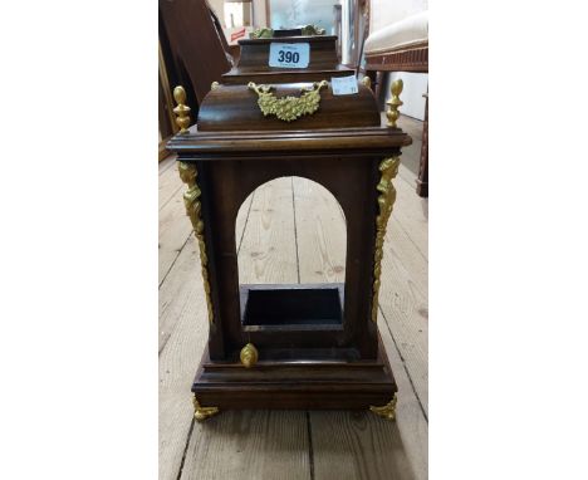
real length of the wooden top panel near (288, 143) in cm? 27.8 cm
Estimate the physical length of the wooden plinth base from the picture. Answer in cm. 26.9 cm
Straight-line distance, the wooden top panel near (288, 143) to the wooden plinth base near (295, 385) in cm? 32.6 cm
